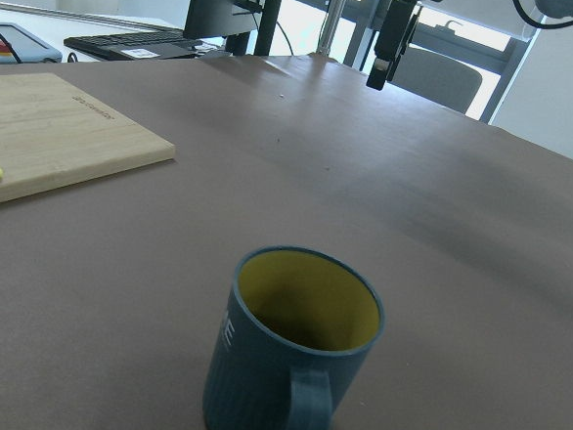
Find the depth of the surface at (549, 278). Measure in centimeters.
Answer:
54.9 cm
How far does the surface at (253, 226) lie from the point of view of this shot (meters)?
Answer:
0.459 m
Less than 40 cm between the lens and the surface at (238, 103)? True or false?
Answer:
false
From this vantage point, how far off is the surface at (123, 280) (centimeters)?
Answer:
34.0 cm
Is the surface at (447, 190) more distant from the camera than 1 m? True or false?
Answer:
false
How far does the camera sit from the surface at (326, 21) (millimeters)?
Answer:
1362 mm
